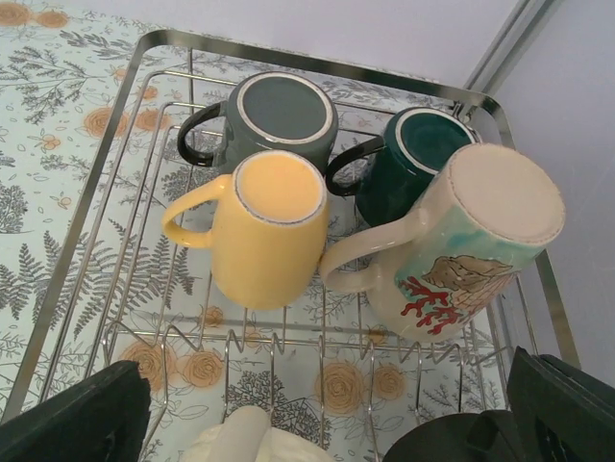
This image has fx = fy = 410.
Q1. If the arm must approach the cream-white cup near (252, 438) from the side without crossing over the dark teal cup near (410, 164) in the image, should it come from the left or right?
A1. left

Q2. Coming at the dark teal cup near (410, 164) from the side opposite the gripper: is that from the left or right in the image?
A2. right

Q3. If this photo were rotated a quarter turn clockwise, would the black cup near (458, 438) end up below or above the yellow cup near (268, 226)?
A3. below

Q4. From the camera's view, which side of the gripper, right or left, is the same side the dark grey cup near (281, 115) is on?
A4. left

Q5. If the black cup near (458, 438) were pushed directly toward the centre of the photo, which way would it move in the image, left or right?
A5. left

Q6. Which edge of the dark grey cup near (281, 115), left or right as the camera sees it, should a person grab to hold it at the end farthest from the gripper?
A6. left

